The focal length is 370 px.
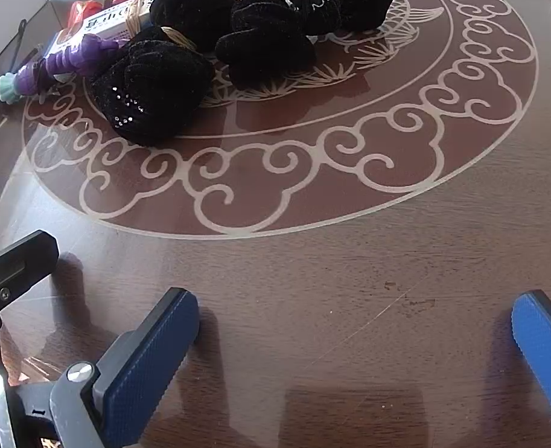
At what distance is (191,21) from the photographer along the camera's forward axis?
6.77 inches

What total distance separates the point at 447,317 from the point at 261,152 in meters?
0.098

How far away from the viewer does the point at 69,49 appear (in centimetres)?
16.9

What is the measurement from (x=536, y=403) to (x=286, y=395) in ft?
0.259

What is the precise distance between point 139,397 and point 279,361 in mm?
47

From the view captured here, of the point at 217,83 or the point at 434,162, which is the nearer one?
the point at 434,162

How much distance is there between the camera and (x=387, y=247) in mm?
124

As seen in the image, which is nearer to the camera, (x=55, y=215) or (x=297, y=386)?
(x=297, y=386)

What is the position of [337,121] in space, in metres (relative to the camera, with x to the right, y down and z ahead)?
(0.027, -0.045, 0.157)

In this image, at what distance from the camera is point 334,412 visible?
0.101 metres

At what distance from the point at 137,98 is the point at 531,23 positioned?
0.814ft

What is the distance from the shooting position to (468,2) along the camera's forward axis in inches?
7.86

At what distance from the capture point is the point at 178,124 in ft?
0.524

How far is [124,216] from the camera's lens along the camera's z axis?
0.496ft

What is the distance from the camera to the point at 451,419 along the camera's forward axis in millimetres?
91

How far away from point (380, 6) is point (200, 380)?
19.8cm

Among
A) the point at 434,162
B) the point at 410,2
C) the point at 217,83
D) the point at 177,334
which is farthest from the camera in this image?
the point at 410,2

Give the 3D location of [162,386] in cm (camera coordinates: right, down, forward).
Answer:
(-3.3, 4.5, 9.3)

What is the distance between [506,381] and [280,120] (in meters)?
0.138

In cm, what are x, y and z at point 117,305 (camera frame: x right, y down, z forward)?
(-6.1, 3.2, 13.1)

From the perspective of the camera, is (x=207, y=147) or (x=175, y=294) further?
(x=207, y=147)

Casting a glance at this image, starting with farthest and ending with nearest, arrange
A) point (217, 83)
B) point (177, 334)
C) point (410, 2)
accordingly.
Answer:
point (410, 2), point (217, 83), point (177, 334)

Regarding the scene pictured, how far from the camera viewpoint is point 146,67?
0.490 feet
